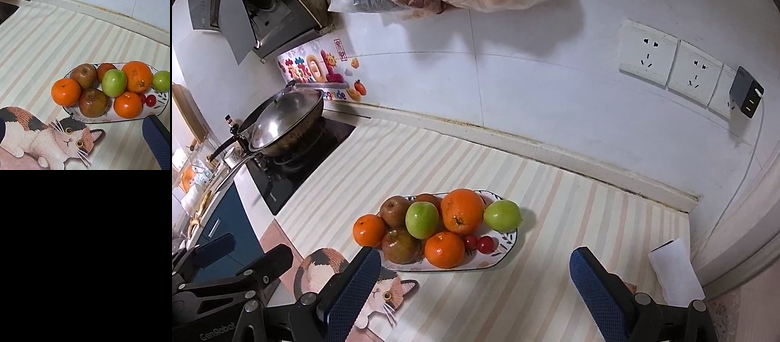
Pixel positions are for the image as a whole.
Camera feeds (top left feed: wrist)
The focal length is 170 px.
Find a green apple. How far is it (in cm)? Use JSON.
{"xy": [114, 82], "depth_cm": 33.9}
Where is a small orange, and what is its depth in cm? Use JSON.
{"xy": [65, 92], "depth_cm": 34.4}
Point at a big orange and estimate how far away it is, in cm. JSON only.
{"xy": [136, 76], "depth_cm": 35.6}
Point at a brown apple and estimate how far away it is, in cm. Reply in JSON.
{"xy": [85, 75], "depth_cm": 37.4}
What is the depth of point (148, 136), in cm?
10.0
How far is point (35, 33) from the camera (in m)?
0.556
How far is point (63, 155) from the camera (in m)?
0.335
